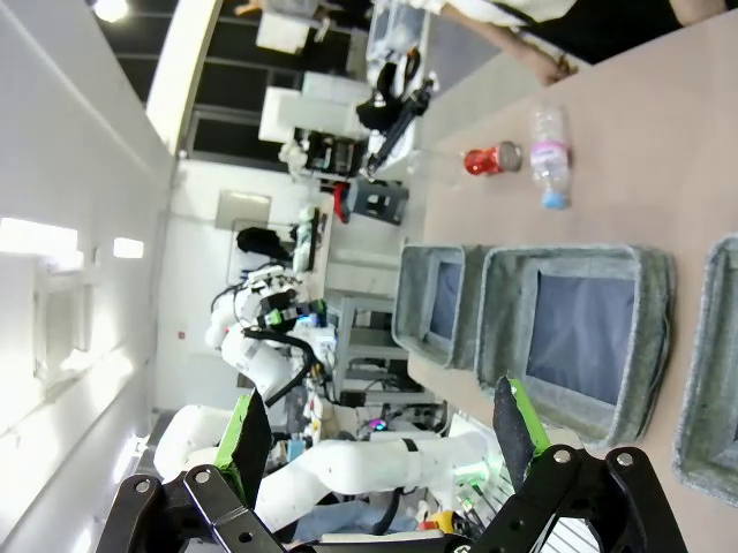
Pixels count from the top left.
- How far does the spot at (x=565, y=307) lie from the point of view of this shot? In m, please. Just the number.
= 0.55
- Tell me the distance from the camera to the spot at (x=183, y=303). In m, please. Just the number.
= 5.34
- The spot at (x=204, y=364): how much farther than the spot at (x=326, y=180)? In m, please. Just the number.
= 0.74
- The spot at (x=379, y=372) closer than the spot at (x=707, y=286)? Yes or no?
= no
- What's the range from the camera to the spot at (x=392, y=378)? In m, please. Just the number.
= 2.65
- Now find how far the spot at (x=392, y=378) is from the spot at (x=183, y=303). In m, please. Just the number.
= 3.78
